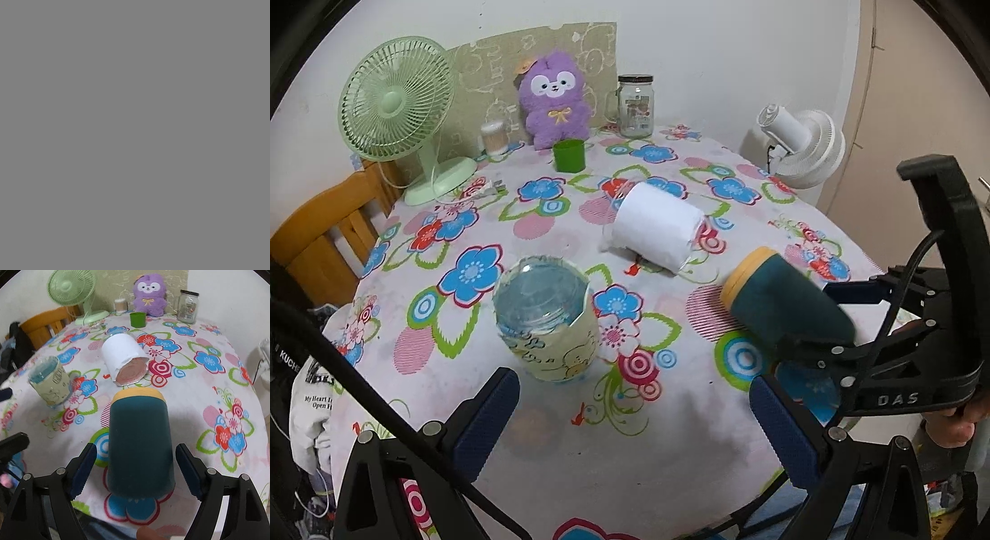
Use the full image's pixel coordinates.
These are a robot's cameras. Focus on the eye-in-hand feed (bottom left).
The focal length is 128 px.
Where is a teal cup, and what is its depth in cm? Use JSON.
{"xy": [139, 444], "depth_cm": 10.5}
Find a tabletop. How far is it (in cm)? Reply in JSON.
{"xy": [199, 399], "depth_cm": 19.1}
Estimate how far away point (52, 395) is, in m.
0.175
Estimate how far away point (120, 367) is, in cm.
16.7
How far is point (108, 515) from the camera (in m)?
0.112
